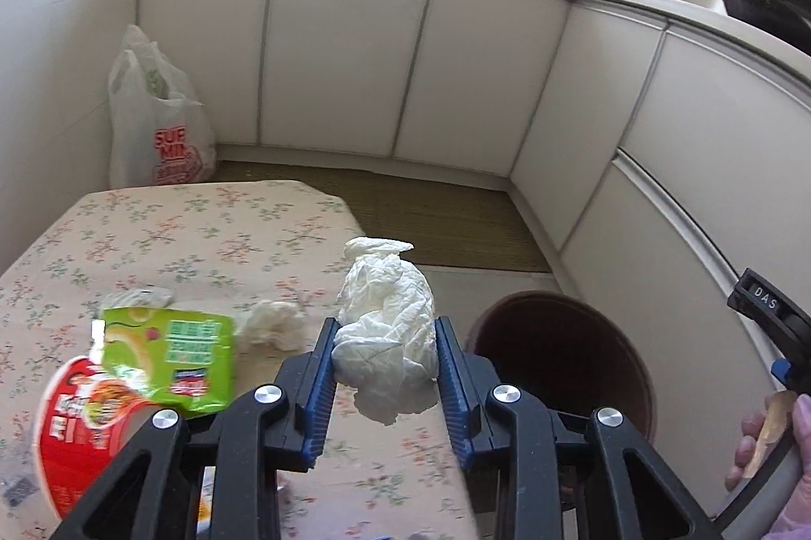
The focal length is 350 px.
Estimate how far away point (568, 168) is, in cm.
78.8
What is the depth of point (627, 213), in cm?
58.2
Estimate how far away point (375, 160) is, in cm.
104.7
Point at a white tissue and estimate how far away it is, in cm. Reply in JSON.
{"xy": [384, 350], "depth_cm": 9.8}
